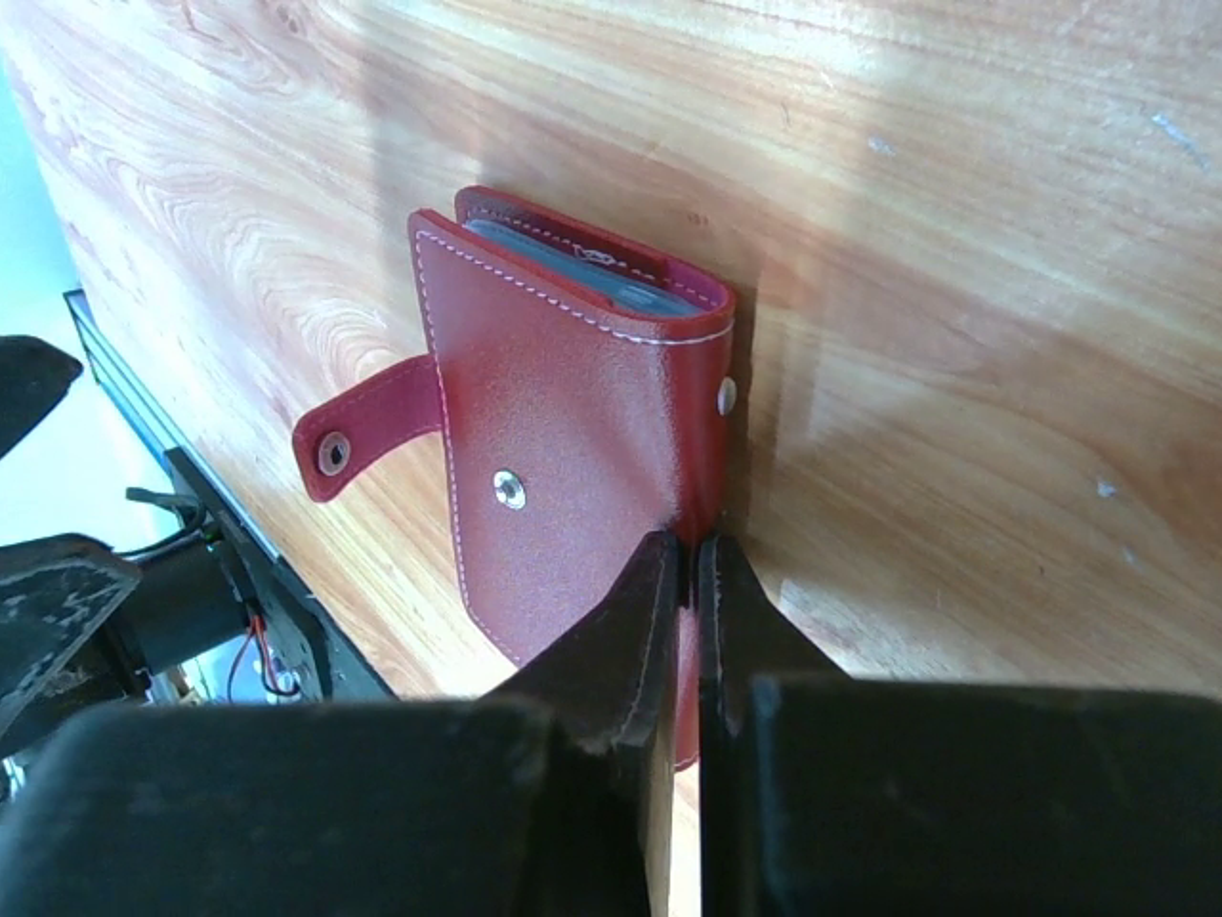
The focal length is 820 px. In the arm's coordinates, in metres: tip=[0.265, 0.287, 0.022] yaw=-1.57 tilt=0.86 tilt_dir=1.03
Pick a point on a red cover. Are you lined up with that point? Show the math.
Red cover: pixel (573, 383)
Spot straight below the gripper: (699, 527)
Gap right in the image ~ -0.012 m
Gap up in the image ~ 0.032 m
Image right, in the arm's axes = (cos(yaw), sin(yaw)) = (cos(-1.57), sin(-1.57)) = (0.001, -1.000)
Image up, in the arm's axes = (-sin(yaw), cos(yaw)) = (1.000, 0.001)
Move = gap right * image right + gap up * image up = -0.012 * (0.001, -1.000) + 0.032 * (1.000, 0.001) = (0.032, 0.012) m
New position = tip + move = (0.265, 0.287) + (0.032, 0.012) = (0.297, 0.299) m
Length of the move = sqrt(0.032**2 + 0.012**2) = 0.034 m
Lined up (within 0.02 m)? 0.034 >= 0.02, so no
